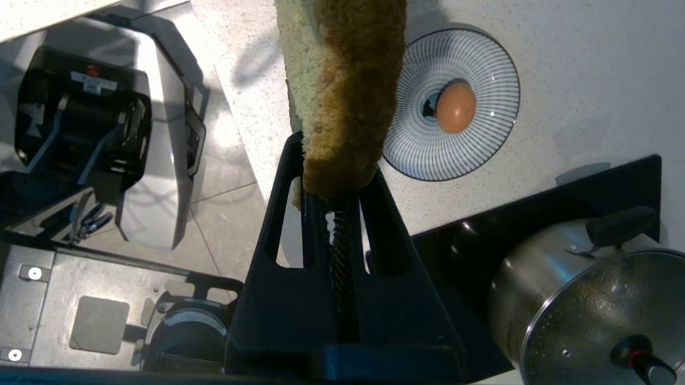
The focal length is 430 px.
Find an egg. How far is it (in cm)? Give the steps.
Location: (458, 102)
Edge pixels: (455, 82), (455, 133)
Apparent span = 133 - 82 = 51 px
Real span ≈ 5.6 cm
Distance = focal length · real span / apparent span = 430 · 5.6 / 51 = 47.2 cm
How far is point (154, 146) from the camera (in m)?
1.17
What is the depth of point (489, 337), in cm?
65.2
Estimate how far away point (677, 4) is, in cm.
51.0
